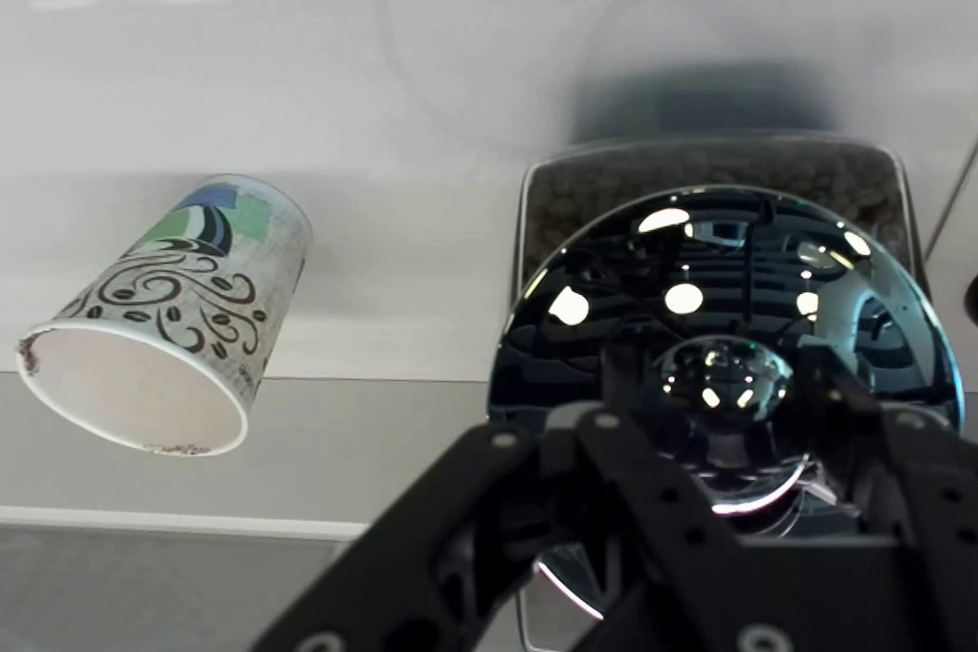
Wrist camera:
1. The paper cup width in centimeters? Digits only.
8.0
